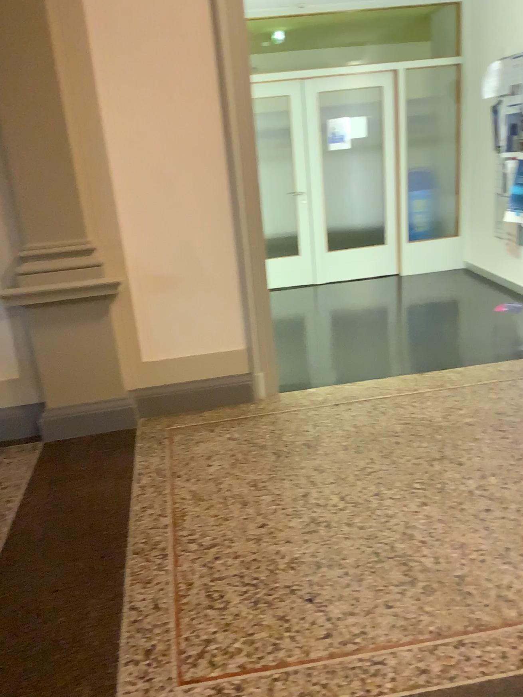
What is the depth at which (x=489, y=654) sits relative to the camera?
193 centimetres

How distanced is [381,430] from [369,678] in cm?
168

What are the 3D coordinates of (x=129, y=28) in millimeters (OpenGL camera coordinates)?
(-689, 1674, -3308)

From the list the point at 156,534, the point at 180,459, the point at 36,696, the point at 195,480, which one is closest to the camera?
the point at 36,696

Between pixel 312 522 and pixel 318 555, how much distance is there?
8.9 inches

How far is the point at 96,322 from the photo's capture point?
12.0ft

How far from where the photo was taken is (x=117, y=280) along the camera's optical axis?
12.1 ft

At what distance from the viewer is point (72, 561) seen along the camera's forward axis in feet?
8.36

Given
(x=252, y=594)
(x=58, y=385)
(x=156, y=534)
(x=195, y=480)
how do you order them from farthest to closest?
(x=58, y=385), (x=195, y=480), (x=156, y=534), (x=252, y=594)

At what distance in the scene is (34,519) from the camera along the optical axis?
9.44 feet

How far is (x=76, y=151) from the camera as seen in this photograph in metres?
3.43

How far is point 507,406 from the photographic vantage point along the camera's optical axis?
3.56 m

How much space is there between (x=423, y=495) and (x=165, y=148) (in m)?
2.27

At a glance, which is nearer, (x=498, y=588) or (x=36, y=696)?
(x=36, y=696)

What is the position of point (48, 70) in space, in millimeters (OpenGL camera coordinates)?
(-1105, 1445, -3282)

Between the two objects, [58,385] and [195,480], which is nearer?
[195,480]

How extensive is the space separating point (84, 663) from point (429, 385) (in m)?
2.64

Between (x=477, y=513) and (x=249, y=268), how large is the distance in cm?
191

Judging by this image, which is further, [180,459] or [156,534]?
[180,459]

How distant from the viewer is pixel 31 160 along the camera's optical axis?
336cm

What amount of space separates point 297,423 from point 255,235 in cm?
115

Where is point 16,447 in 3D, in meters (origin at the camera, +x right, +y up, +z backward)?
(-1.42, -0.57, -3.66)

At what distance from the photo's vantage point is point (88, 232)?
141 inches
